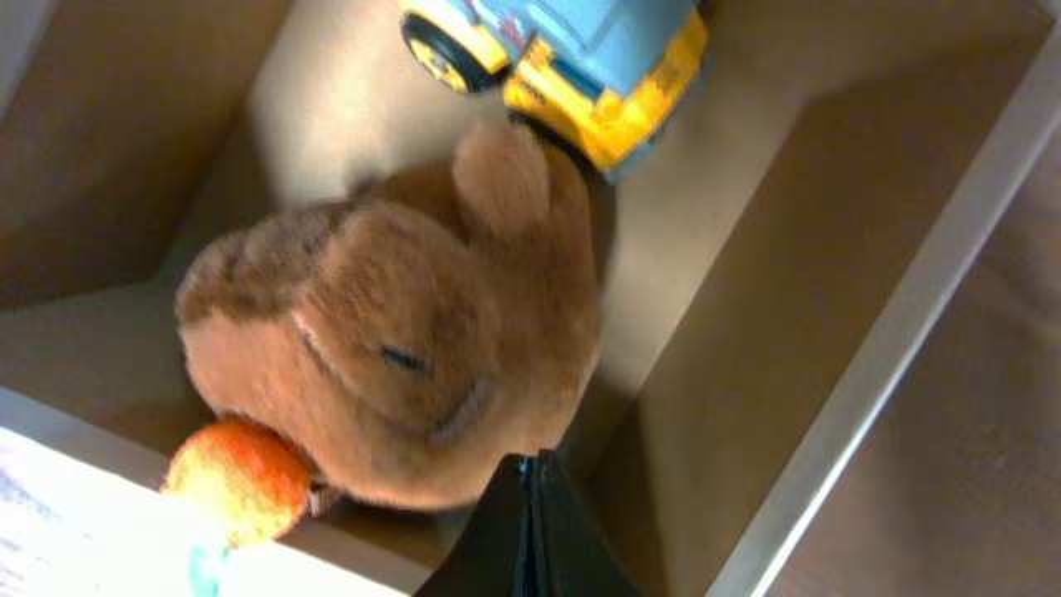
<question>Along the viewing direction, how far away is the brown plush toy located at [388, 315]? Measure in cm. Roughly is fine.</question>
<answer>11 cm</answer>
<question>Compute the depth of the orange tuft located at [237, 470] in camera coordinates. Measure in cm. Roughly is fine.</question>
<answer>10 cm</answer>
